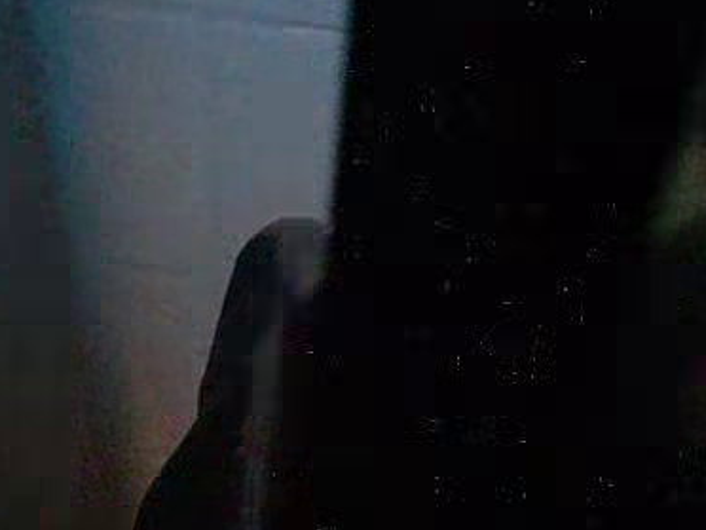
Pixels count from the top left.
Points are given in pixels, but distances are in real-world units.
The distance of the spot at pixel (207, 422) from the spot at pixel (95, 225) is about 60.4cm.
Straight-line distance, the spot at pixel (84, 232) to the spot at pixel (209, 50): 20.1cm.
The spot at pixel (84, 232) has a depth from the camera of 64.2cm.
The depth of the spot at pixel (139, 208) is 62.1cm.
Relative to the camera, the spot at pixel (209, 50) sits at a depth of 54.4cm.
